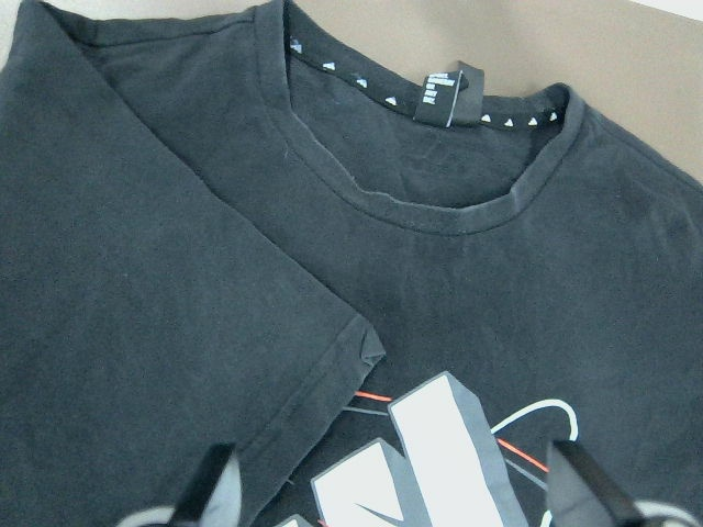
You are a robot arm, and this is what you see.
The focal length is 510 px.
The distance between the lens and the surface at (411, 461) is 24 centimetres.
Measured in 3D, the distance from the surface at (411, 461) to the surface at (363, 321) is 7 centimetres.
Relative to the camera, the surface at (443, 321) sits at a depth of 27 centimetres.
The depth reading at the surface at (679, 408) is 29 centimetres.
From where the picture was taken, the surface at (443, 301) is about 27 centimetres away.
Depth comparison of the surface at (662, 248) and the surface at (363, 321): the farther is the surface at (662, 248).
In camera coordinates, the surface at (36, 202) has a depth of 22 centimetres.
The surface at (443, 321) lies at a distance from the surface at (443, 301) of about 1 centimetre.
